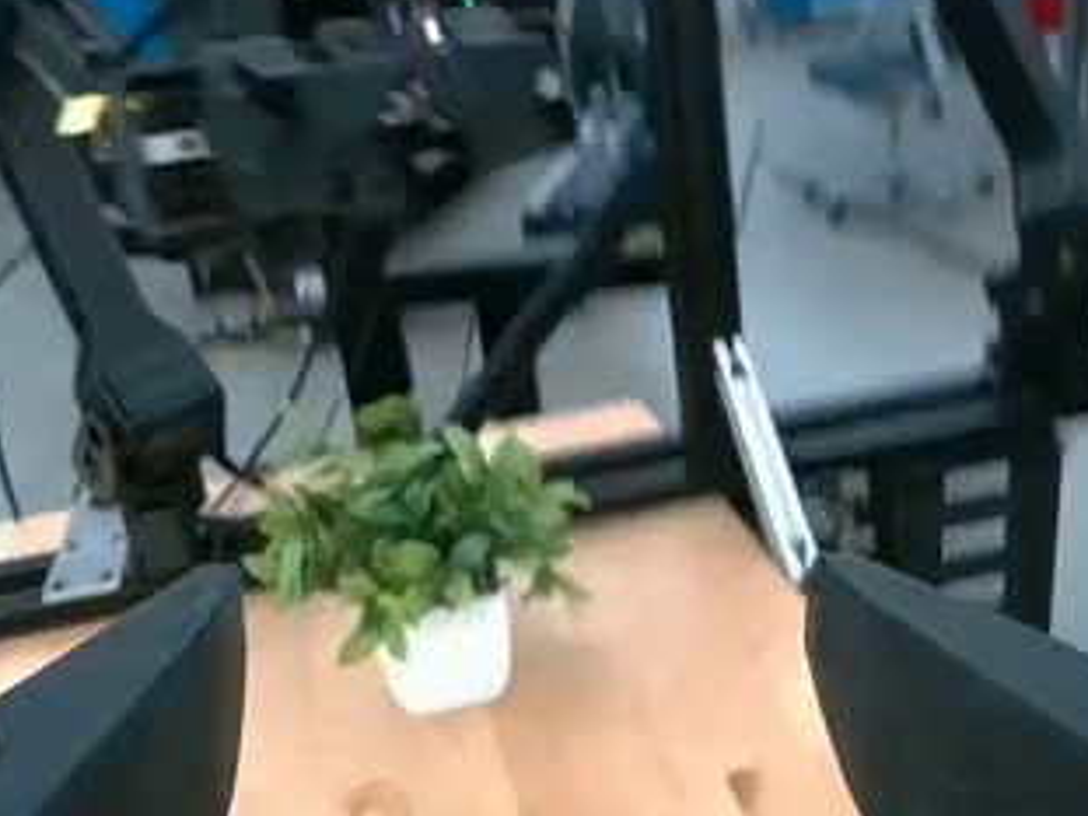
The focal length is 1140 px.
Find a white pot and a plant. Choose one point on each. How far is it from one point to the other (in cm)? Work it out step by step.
White pot: at (449, 677), depth ≈ 57.2 cm
Plant: at (425, 513), depth ≈ 53.2 cm
Gap across the image ≈ 8.8 cm
Depth gap = 57.2 - 53.2 = 4.0 cm
Straight-line distance = √(gap across the image² + depth gap²) = √(8.8² + 4.0²) = 9.7 cm
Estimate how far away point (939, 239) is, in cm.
363.5
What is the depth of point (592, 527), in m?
0.743
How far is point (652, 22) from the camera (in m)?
0.648
